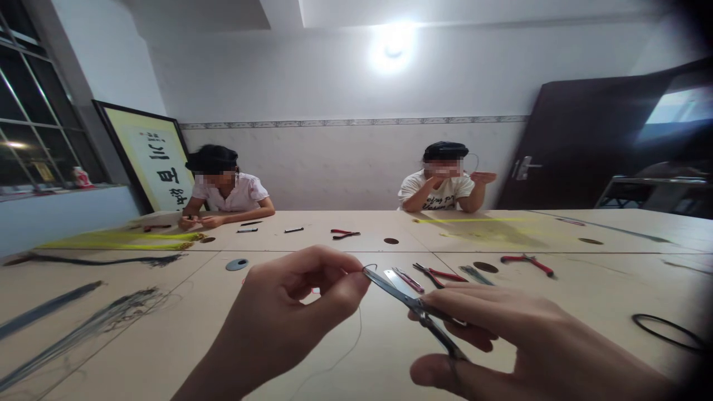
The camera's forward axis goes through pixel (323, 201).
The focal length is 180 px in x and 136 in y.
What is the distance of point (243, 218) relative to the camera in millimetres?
956

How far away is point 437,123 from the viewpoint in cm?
180.8

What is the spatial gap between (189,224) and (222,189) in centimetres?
33.1

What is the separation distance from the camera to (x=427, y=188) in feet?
3.05

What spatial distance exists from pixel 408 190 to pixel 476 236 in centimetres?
50.0

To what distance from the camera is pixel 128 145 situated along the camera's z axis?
1530mm

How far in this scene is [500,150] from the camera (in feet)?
6.12

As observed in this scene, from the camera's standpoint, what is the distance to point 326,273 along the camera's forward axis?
120mm

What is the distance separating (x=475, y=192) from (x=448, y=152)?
12.07 inches

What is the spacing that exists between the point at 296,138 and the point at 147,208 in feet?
6.01

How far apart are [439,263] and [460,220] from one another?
51.1cm

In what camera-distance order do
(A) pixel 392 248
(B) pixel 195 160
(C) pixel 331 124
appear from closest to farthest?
(A) pixel 392 248 → (B) pixel 195 160 → (C) pixel 331 124

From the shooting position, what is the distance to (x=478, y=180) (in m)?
0.82

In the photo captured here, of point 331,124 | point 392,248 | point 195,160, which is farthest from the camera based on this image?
point 331,124

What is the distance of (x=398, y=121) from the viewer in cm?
180.7

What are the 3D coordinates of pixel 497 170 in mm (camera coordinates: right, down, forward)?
(1986, -465, 2004)

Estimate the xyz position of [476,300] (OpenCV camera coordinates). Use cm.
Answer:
(9.1, 7.8, 10.5)

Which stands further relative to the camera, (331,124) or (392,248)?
(331,124)

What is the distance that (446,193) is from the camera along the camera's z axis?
1114mm

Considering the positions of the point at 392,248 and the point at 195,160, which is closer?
the point at 392,248

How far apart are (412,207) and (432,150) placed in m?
0.43

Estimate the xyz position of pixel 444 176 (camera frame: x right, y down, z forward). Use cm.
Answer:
(58.0, -15.9, 83.8)
